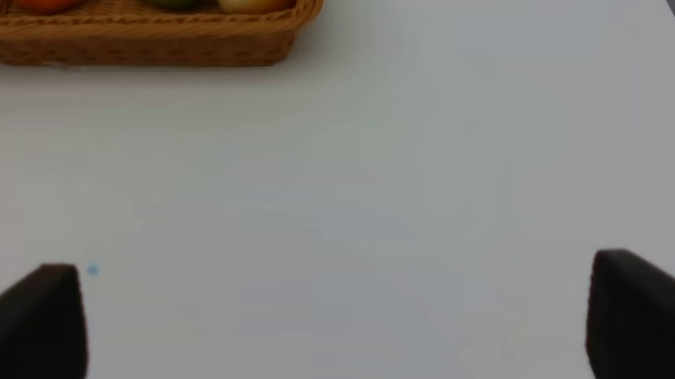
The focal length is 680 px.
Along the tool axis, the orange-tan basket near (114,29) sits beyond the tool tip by 37.1 cm.
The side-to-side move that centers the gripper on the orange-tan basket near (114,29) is 14.3 cm left.
